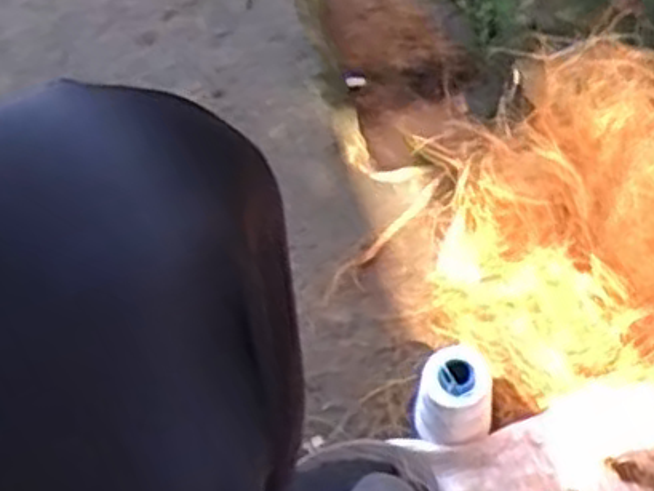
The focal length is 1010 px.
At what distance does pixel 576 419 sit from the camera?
764mm

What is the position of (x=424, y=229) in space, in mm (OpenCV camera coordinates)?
(85, -14, 877)

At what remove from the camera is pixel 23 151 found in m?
0.376

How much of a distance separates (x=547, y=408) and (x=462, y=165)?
0.209 metres

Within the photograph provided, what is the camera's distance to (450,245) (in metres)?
0.850

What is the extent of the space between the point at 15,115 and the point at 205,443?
0.453 ft

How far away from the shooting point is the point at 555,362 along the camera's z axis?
2.535ft

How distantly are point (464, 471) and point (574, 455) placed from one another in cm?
8.7

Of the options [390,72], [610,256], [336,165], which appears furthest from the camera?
[390,72]

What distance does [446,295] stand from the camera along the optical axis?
0.836 meters

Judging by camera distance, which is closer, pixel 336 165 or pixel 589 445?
pixel 589 445

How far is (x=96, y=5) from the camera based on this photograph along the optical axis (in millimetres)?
1057

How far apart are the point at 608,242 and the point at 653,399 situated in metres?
0.132

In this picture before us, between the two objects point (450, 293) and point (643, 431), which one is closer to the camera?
point (643, 431)

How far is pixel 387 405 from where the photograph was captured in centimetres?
80.4

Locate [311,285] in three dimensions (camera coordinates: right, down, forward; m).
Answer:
(-0.014, 0.035, 0.884)

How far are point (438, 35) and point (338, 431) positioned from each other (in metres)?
0.534

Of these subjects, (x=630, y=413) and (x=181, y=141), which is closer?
(x=181, y=141)

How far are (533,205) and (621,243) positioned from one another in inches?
3.25

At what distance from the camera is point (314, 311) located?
0.881 metres

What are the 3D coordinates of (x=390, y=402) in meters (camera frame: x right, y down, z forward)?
(0.051, 0.126, 0.804)

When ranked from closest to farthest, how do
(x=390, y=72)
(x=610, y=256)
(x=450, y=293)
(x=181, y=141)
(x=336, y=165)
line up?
(x=181, y=141), (x=610, y=256), (x=450, y=293), (x=336, y=165), (x=390, y=72)

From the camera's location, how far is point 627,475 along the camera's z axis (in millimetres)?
753
